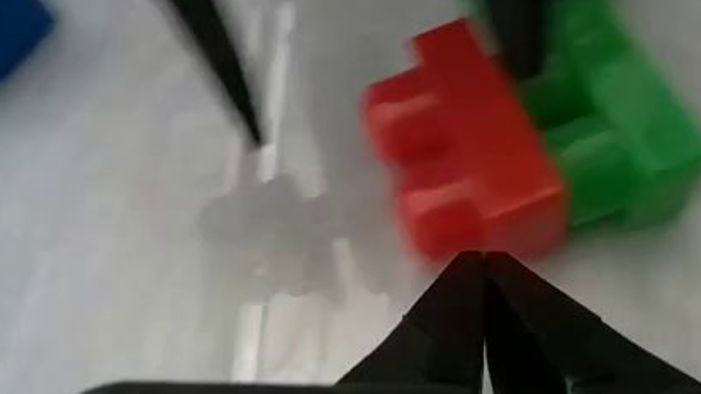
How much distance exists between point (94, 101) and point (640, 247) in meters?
0.184

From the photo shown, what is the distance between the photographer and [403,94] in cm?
14.4

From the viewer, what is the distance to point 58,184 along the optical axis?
0.184 metres

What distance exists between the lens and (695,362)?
0.411 ft

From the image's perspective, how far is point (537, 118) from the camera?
0.472ft

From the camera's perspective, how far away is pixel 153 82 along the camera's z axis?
20.2 cm

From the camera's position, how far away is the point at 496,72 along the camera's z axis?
13.9 cm

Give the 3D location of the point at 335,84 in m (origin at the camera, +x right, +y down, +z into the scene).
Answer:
(-0.005, -0.039, 0.189)

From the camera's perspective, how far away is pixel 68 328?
0.515ft

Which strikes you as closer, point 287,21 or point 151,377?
point 151,377

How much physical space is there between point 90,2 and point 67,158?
0.261 ft

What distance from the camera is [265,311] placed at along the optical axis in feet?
0.493

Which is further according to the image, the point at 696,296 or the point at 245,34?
the point at 245,34

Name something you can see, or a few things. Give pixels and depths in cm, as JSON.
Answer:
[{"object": "red block", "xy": [460, 168], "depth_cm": 13.1}]

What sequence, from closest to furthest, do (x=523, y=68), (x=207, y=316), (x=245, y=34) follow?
(x=523, y=68), (x=207, y=316), (x=245, y=34)

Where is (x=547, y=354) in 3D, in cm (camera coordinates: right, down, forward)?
(2.3, 1.9, 6.3)

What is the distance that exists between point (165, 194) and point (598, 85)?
0.129 meters

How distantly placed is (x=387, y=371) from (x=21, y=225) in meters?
0.155
